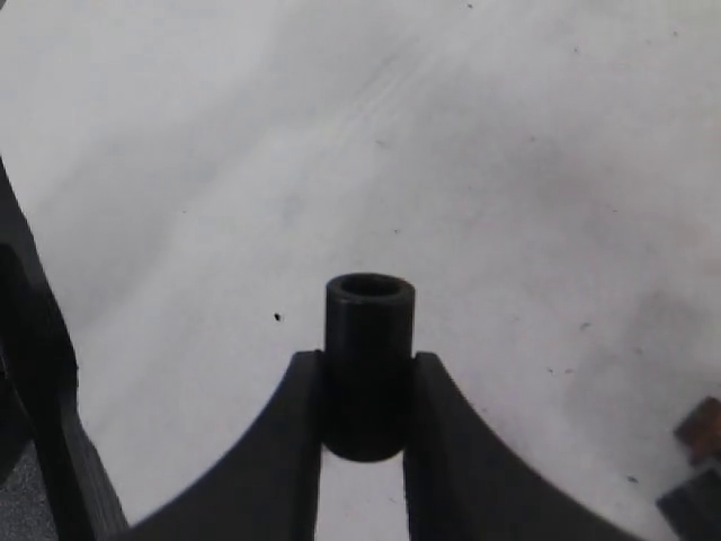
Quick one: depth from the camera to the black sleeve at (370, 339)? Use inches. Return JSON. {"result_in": 4.1}
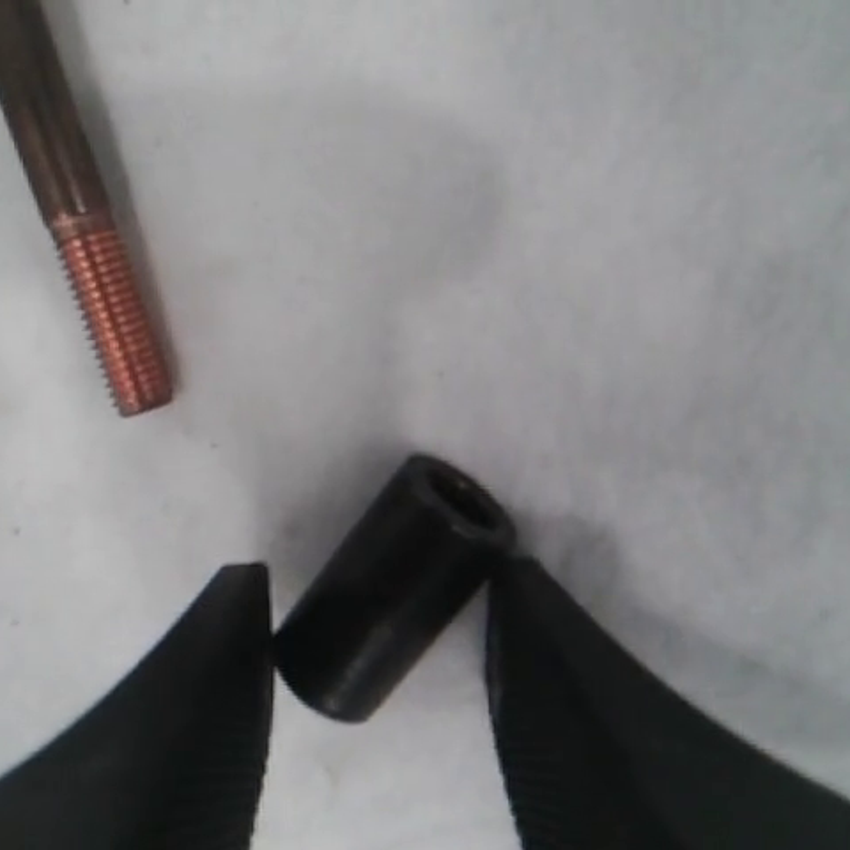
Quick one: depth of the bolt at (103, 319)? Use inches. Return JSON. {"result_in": 4.9}
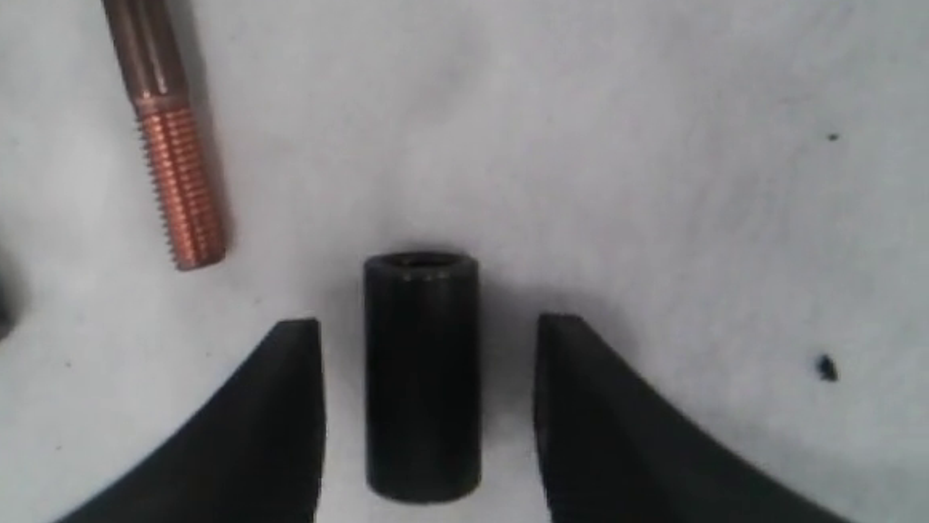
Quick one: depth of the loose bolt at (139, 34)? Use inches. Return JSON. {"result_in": 5.0}
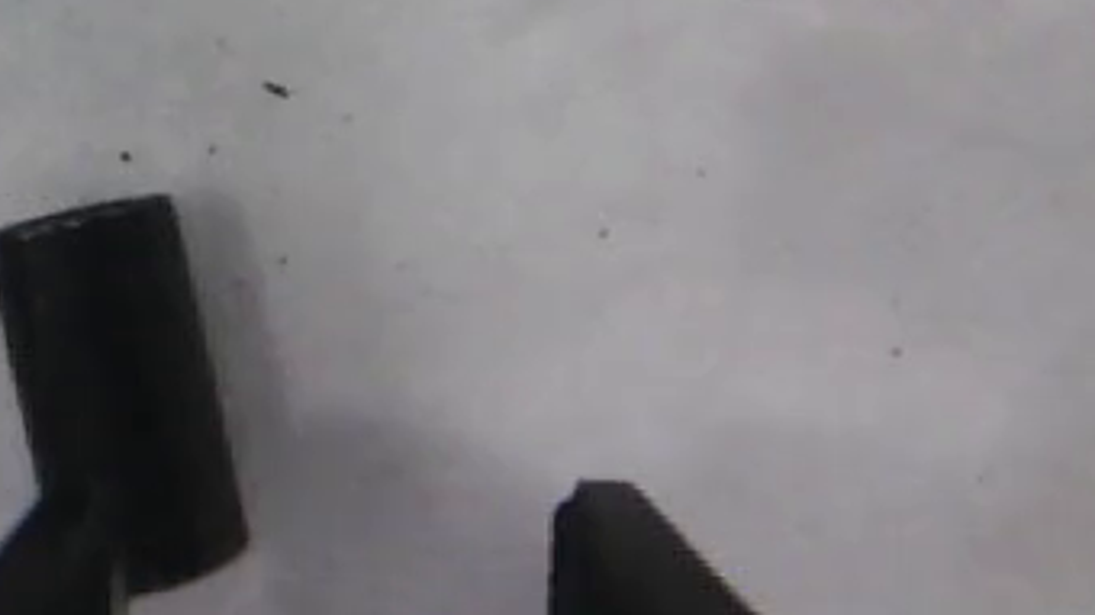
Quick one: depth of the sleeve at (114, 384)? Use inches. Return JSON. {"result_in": 5.5}
